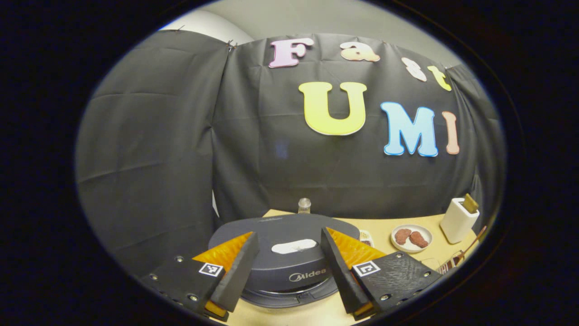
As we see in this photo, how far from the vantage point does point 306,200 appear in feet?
1.56

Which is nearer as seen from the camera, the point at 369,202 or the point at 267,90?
the point at 369,202

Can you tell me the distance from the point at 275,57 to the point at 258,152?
2.422 feet

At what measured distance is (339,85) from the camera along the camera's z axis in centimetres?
62.5

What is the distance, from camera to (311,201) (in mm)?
728

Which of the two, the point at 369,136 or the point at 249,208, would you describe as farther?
the point at 249,208

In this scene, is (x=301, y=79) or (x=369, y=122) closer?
(x=369, y=122)

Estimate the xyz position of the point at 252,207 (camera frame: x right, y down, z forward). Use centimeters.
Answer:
(-22.8, 30.1, 84.3)

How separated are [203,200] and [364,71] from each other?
127.5 centimetres

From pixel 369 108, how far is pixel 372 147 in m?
0.22

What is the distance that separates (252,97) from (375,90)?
27.95 inches

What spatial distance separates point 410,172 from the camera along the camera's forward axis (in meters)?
0.57

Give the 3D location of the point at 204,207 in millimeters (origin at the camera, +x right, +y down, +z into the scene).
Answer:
(-523, 298, 743)

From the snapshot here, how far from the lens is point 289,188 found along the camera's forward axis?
0.75m

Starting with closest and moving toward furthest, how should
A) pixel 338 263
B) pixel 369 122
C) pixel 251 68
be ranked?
pixel 338 263
pixel 369 122
pixel 251 68

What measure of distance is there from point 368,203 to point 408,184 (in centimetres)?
25.9

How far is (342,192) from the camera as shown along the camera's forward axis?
26.83 inches

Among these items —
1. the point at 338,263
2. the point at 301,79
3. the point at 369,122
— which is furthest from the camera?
the point at 301,79

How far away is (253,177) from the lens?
0.81 m

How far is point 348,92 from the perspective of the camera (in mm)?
601

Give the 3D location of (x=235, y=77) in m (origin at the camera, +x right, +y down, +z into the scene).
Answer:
(-0.371, -0.679, 0.778)

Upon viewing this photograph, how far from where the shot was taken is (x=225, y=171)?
2.679ft

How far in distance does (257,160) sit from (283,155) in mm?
157
